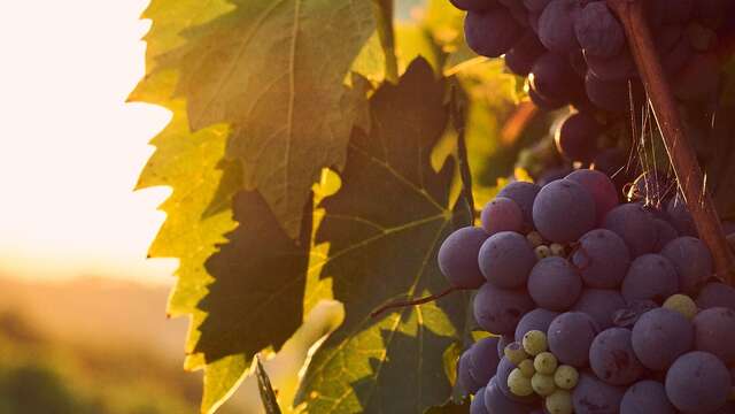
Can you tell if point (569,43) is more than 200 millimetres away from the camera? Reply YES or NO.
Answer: YES.
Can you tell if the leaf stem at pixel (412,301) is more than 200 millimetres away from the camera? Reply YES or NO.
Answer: YES.
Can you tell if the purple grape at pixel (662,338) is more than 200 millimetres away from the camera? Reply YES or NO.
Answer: YES.
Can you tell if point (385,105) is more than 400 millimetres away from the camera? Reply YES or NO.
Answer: YES.
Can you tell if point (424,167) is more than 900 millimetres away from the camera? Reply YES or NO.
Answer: NO.
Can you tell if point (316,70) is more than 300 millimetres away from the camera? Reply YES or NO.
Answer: YES.
